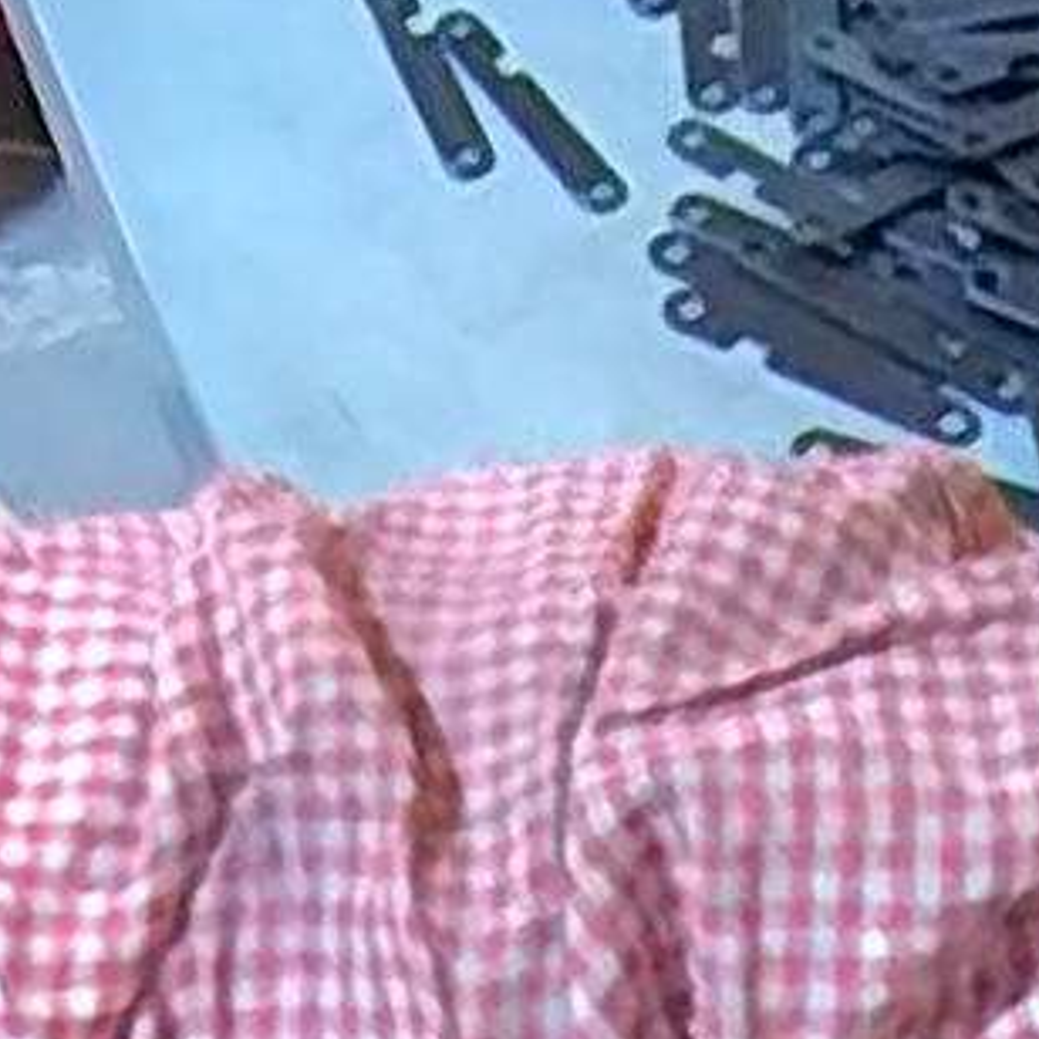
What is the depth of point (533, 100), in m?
0.446
